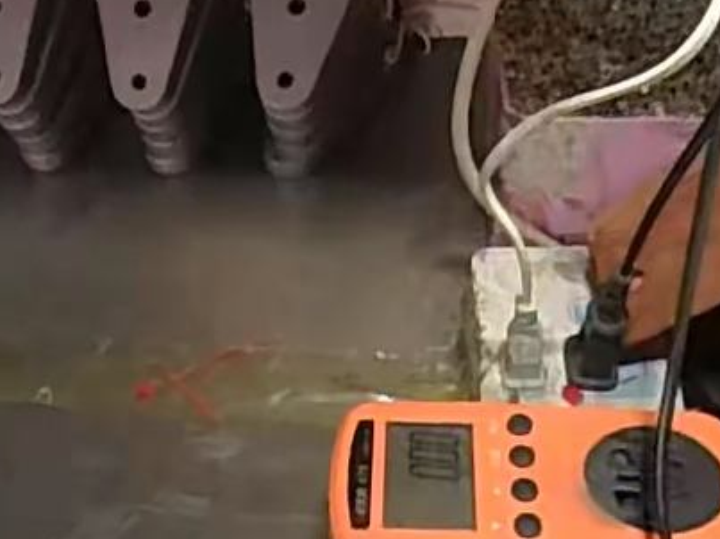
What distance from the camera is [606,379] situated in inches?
16.15

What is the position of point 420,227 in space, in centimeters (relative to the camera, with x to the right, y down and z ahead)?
(3.0, -2.0, 54.8)

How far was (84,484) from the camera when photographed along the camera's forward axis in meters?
0.418

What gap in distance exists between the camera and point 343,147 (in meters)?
0.584

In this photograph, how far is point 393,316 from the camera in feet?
1.644

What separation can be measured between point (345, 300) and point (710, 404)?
172 mm

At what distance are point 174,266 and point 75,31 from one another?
15.1cm

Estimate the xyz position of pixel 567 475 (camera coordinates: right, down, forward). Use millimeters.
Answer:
(65, 66, 335)

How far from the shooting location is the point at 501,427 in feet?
1.151

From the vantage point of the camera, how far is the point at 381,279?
522mm

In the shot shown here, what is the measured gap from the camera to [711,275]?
0.408 meters

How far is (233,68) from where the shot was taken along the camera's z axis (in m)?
0.576

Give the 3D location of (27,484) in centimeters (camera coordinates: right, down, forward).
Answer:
(-13.6, 8.8, 41.5)

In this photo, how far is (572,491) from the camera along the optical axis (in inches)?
13.00
